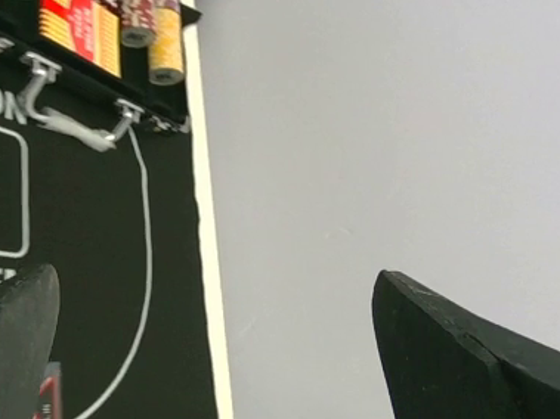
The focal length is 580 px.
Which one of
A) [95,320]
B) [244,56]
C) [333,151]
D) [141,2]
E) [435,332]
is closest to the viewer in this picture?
[435,332]

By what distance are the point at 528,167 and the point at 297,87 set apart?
0.870ft

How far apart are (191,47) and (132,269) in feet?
1.040

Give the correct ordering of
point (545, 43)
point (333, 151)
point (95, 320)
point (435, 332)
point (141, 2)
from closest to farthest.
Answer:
point (435, 332) < point (95, 320) < point (141, 2) < point (545, 43) < point (333, 151)

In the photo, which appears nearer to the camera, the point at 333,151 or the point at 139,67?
the point at 139,67

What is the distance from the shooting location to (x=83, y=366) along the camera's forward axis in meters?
0.434

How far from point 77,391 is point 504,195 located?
17.03 inches

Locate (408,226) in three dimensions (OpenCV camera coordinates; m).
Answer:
(0.133, 0.018, 0.622)

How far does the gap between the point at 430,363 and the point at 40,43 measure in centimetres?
38.5

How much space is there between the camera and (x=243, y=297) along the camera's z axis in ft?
2.238

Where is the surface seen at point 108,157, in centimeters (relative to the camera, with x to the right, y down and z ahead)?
(-15.4, -4.7, 51.3)

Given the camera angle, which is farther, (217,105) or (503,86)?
(217,105)

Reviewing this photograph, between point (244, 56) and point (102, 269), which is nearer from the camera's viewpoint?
point (102, 269)

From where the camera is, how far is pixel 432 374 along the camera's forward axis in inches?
4.35

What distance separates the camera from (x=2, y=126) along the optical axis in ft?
1.325

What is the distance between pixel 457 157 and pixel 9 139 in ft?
1.407

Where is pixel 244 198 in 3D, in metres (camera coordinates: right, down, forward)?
(-0.043, -0.013, 0.698)

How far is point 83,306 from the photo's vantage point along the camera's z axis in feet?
1.471

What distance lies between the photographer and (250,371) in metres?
0.666

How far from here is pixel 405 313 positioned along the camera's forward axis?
126mm

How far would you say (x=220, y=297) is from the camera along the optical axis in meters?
0.691

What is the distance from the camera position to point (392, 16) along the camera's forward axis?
0.660m

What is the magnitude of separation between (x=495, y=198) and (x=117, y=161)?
369 millimetres
